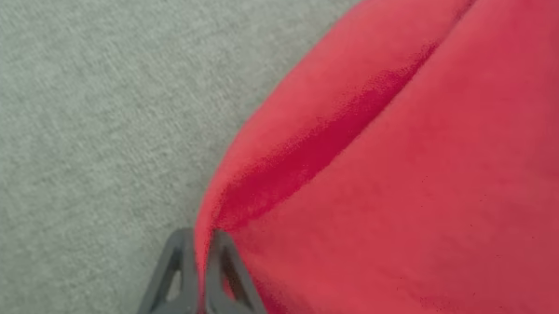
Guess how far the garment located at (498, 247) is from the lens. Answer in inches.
The garment located at (498, 247) sits about 4.8 inches away.
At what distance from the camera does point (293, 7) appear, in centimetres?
Around 17.6 centimetres.
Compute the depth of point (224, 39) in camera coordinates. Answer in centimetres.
It's about 15.8 centimetres away.
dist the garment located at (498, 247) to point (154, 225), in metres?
approx 0.087 metres
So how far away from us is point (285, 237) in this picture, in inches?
Around 4.3 inches.
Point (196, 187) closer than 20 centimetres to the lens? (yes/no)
yes
